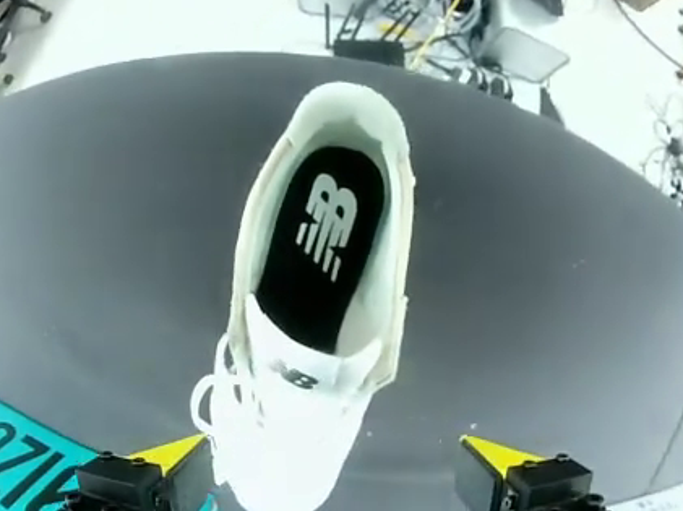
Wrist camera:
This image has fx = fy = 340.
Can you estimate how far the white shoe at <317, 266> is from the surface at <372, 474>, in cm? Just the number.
18.9

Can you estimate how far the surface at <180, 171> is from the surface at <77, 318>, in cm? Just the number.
16.6

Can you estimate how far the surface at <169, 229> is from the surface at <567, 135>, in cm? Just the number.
34.2

